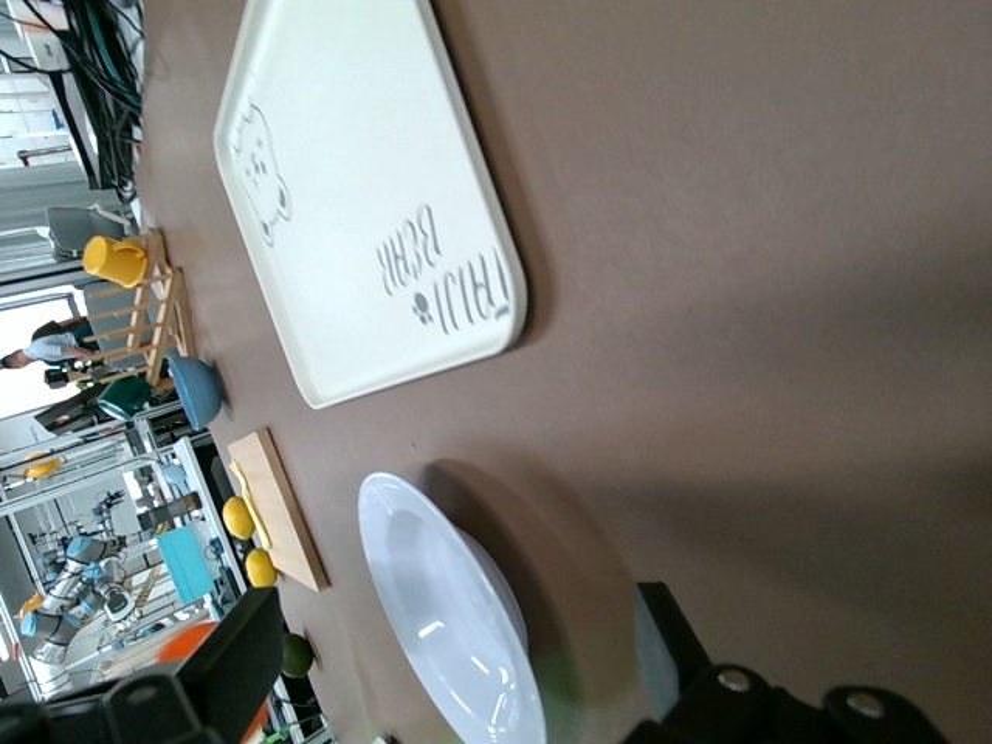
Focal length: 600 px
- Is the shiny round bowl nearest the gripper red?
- No, it's white.
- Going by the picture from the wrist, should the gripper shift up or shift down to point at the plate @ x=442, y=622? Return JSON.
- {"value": "down"}
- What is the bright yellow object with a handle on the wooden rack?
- It is a yellow mug.
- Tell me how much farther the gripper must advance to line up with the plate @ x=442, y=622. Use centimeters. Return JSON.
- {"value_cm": 28.5}
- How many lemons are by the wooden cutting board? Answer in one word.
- Two
